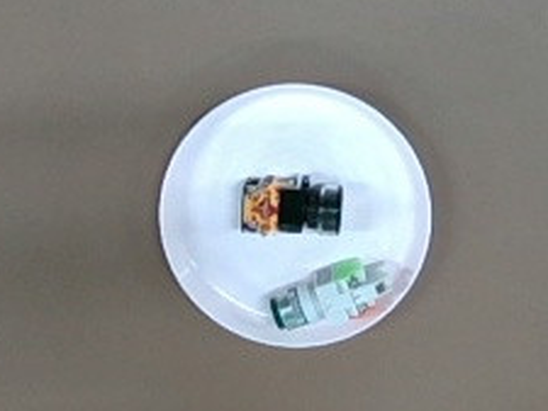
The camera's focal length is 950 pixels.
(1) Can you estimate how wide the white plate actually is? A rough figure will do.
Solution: 18 centimetres
